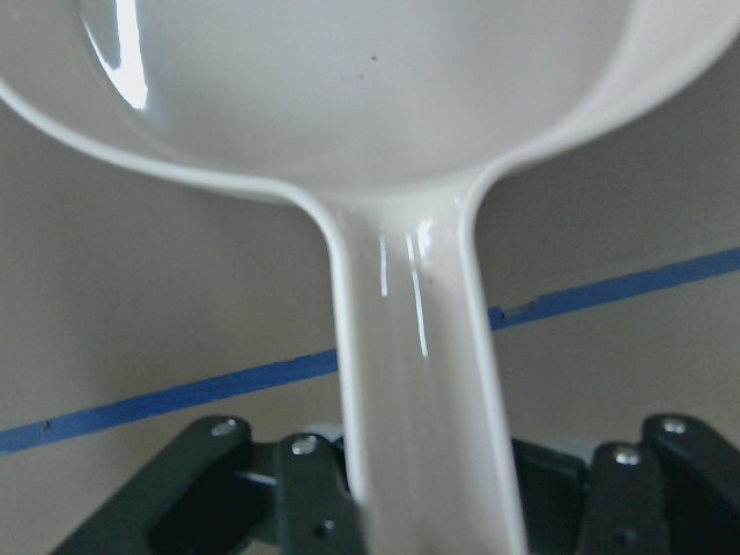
Query: Need depth of the handle at (423,380) from the camera. Reply in plain English.
Result: It's about 124 millimeters away.
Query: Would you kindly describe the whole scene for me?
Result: A glossy white spoon or ladle fills much of the close-up view, with its handle running down between the dark gripper fingers. Behind it is a plain greyish-brown surface crossed by a narrow blue strip.
Query: Which is closer to where the photo was taken from, the surface at (559,461) or the surface at (542,279)? Reply in plain English.
Result: It's the surface at (559,461).
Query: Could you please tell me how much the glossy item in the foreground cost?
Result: Can't tell from the photo.
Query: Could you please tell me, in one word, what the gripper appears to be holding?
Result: Spoon
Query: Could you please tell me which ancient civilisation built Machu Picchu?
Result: The Inca
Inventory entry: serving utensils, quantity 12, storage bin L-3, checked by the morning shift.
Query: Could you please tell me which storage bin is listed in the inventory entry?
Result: Bin L-3
Query: How far back from the lens is the surface at (464,88)? Reply in plain English.
Result: Its depth is about 206 millimeters.
